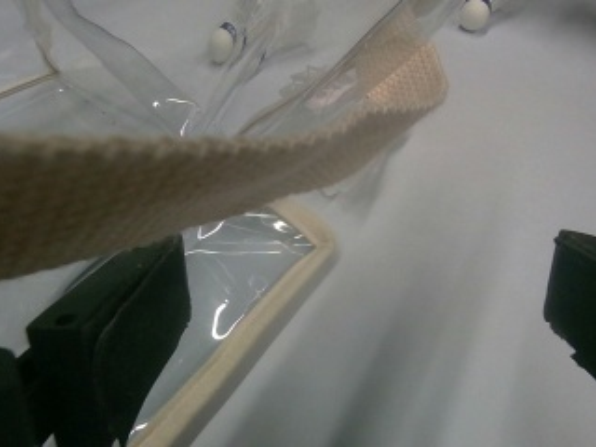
Q1. Find out if the spot at (522, 64) is farther than 70 centimeters from the camera
Yes or no?
A1. No.

Q2. Find out if the spot at (468, 408) is farther than 7.9 centimeters from the camera
Yes or no?
A2. Yes.

Q3. Find out if the spot at (261, 230) is farther than 10 centimeters from the camera
Yes or no?
A3. Yes.

Q4. Find out if the spot at (533, 36) is farther than 16 centimeters from the camera
Yes or no?
A4. Yes.

Q5. Find out if the spot at (110, 276) is farther than 16 centimeters from the camera
Yes or no?
A5. No.

Q6. Find out if the spot at (408, 181) is farther than 43 centimeters from the camera
Yes or no?
A6. No.

Q7. Find out if the spot at (516, 280) is farther than 30 centimeters from the camera
Yes or no?
A7. No.

